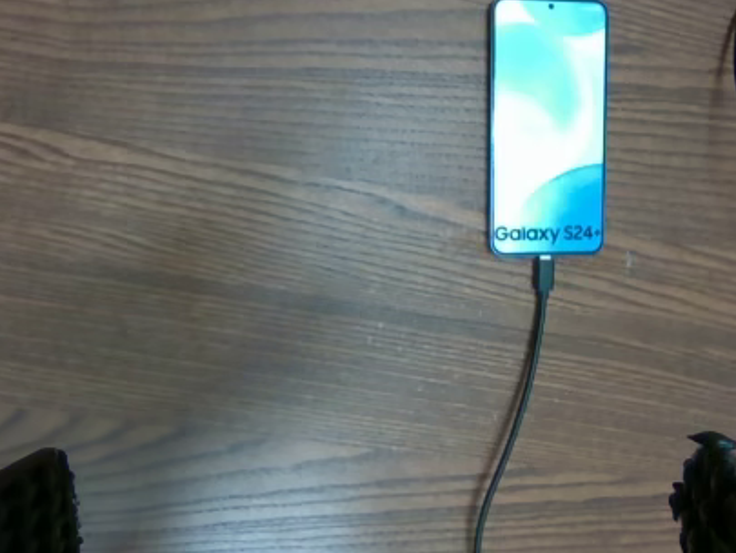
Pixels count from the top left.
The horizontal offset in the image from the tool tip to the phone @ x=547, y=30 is 11.5cm to the right.
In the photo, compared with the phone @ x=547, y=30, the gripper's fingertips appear lower.
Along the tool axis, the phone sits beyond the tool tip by 31.9cm.
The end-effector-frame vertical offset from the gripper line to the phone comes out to 4.8cm up.
